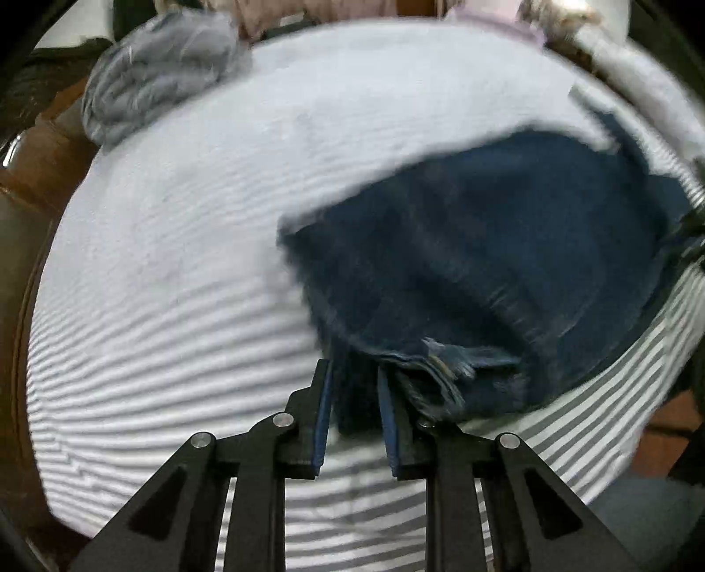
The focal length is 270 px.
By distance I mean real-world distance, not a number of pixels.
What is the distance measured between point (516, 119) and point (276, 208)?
14.02 inches

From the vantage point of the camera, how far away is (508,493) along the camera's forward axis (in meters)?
0.046

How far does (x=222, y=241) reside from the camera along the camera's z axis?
23.3 cm

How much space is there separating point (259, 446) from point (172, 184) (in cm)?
37.8

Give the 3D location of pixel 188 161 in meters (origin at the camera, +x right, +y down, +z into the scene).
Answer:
(-0.244, -0.204, 0.316)

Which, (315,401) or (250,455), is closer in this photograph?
(250,455)

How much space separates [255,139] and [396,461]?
15.04 inches

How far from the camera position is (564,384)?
5.18 inches

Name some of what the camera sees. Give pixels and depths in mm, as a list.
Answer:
- sheet [176,263]: 232 mm

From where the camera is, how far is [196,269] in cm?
22.5

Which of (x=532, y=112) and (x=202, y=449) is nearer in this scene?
(x=202, y=449)

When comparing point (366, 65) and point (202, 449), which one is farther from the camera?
point (366, 65)

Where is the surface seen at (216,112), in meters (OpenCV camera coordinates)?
(-0.265, -0.364, 0.392)

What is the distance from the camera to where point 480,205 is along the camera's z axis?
182mm

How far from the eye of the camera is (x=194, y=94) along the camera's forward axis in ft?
1.526

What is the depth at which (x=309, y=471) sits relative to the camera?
0.209ft

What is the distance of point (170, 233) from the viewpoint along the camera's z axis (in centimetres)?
25.3

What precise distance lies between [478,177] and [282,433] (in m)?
0.224
